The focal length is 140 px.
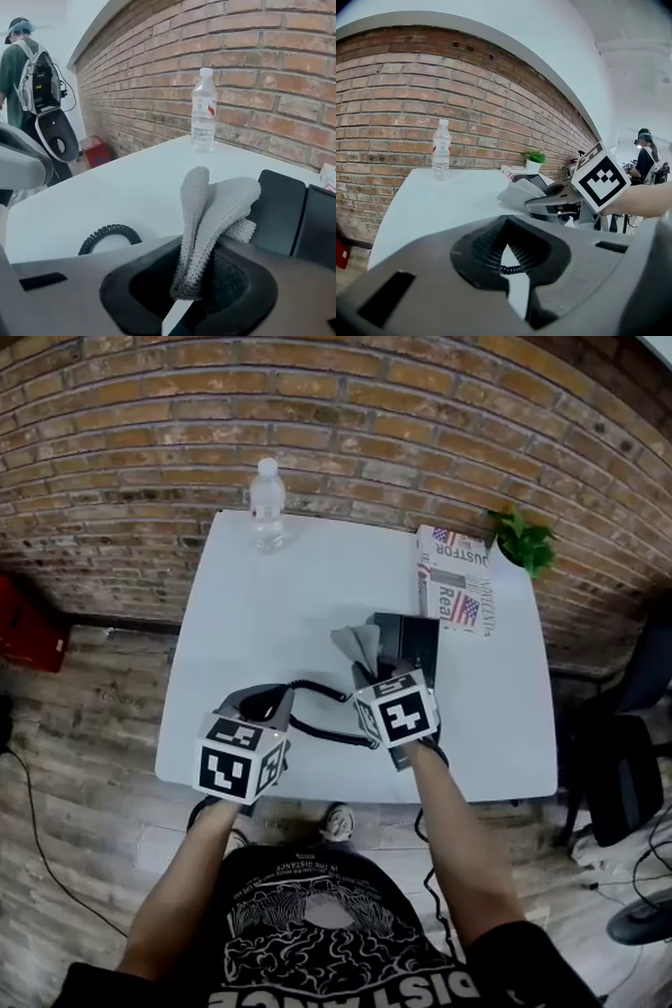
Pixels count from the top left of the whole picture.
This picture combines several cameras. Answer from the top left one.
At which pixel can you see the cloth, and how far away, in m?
(205, 207), 0.103 m

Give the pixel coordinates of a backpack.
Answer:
[23,80]

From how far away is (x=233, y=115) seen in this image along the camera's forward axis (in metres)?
0.404

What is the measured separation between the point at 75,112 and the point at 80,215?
2.502m

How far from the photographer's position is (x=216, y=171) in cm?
31.6

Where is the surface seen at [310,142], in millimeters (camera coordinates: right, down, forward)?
(369, -68, 253)

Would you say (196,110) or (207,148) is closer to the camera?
(196,110)

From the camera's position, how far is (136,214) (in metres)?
0.223

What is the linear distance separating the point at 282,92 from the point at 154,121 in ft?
1.935

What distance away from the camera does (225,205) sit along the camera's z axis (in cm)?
9.5

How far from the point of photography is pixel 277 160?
0.339m

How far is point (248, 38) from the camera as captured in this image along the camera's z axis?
27.1 cm

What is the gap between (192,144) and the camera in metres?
0.462

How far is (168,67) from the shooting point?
0.524 meters

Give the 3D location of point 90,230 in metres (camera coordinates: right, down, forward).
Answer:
(-0.120, 0.094, 0.199)

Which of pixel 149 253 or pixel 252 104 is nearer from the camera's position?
pixel 149 253

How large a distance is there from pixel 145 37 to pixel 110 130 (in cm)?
89.0

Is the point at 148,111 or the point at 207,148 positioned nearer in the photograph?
the point at 207,148

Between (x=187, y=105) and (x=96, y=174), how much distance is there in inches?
16.11
